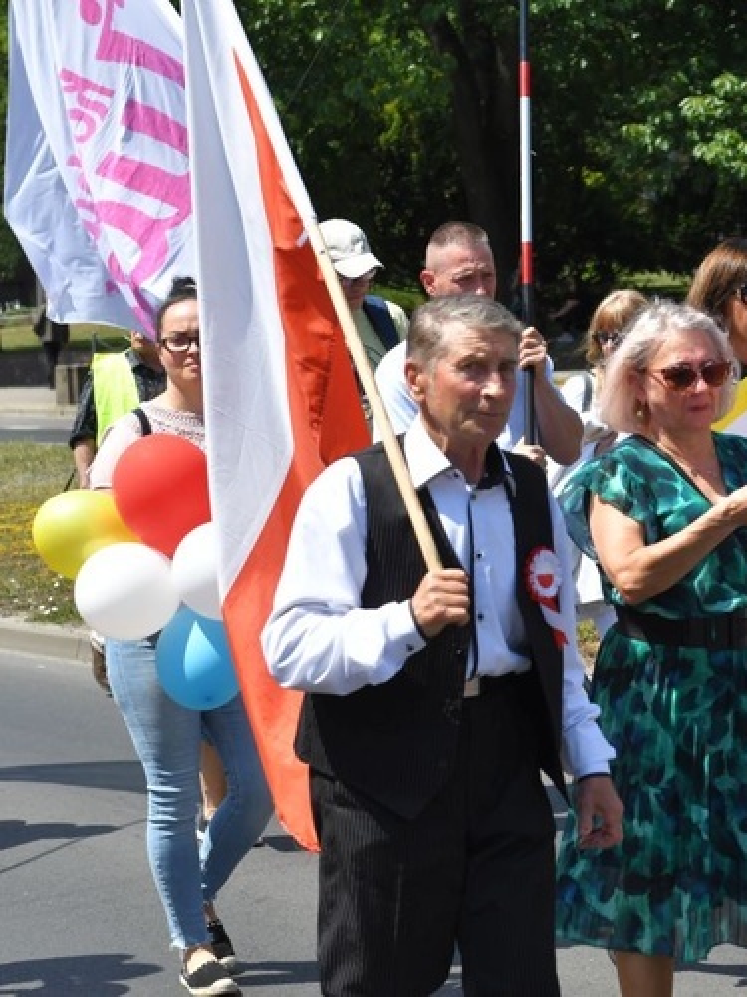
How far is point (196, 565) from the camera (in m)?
8.27
